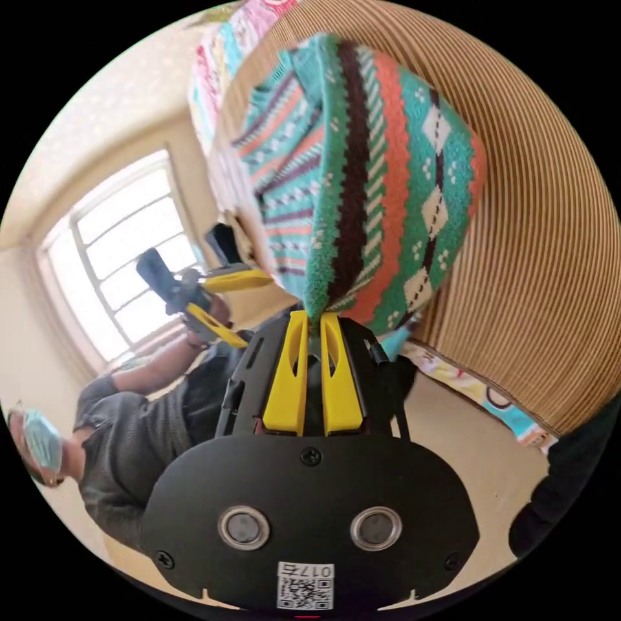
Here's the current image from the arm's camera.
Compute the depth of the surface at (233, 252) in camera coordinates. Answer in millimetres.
Roughly 979mm from the viewpoint.

